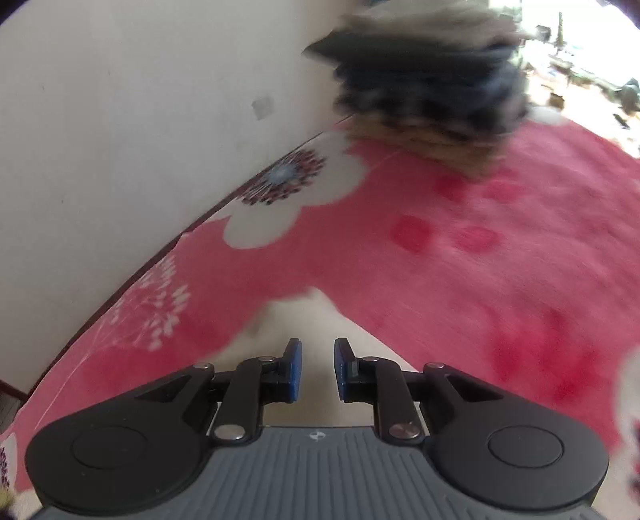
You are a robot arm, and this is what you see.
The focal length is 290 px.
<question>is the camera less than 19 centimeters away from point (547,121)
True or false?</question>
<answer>false</answer>
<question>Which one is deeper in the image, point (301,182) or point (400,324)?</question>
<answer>point (301,182)</answer>
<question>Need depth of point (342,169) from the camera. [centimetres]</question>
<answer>35.8 centimeters</answer>
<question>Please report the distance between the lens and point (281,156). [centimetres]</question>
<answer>119.3 centimeters</answer>
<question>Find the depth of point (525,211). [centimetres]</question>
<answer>26.8 centimeters</answer>
